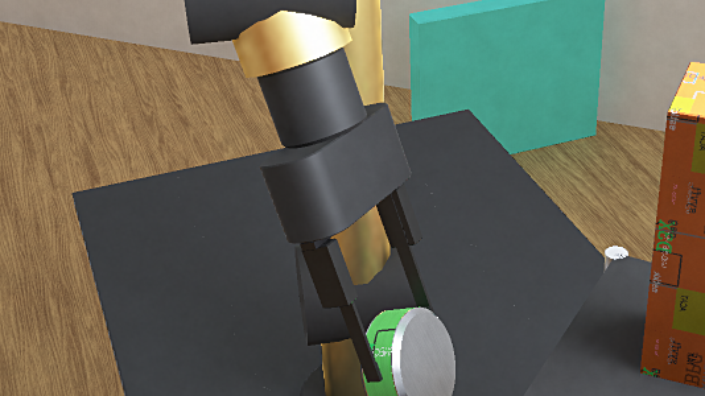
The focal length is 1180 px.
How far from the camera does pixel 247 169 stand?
178.4 cm

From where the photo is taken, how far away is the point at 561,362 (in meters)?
0.677

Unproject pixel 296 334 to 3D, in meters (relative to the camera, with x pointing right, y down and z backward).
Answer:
(-0.069, 0.168, -1.450)

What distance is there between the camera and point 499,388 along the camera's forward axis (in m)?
1.349

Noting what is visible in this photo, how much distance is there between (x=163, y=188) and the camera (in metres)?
1.752

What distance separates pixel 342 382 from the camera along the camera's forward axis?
1.254 m

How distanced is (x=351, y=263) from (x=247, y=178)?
623 mm

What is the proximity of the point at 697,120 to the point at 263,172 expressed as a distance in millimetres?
328

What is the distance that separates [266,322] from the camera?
1.473 metres

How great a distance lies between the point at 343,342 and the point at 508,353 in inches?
10.51

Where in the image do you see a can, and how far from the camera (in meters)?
[411, 366], 0.856 meters

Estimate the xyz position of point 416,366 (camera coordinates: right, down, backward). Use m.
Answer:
(0.047, 0.123, -0.862)

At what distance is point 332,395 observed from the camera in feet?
4.194

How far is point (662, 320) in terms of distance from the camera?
63.9 centimetres
